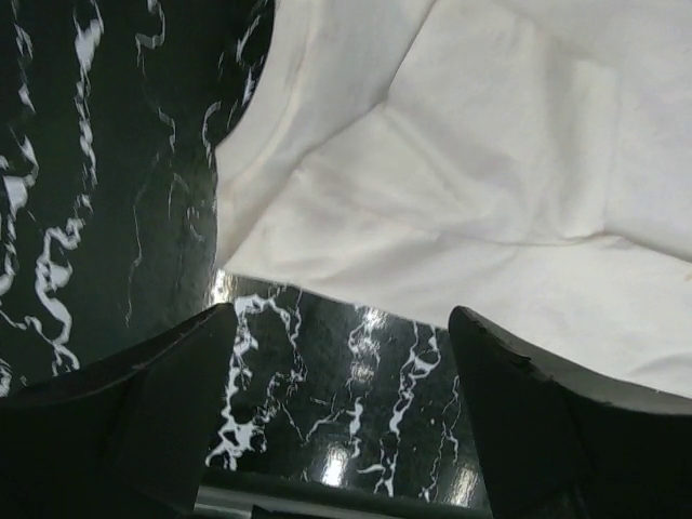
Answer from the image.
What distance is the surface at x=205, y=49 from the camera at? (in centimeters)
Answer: Around 26.6 cm
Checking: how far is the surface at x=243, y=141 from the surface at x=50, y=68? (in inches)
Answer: Around 5.0 in
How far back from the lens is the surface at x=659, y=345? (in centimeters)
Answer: Around 33.7 cm
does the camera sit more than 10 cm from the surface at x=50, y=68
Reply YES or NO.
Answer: YES
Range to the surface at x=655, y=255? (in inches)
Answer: Around 12.4 in
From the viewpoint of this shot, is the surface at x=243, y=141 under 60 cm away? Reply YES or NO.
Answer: YES
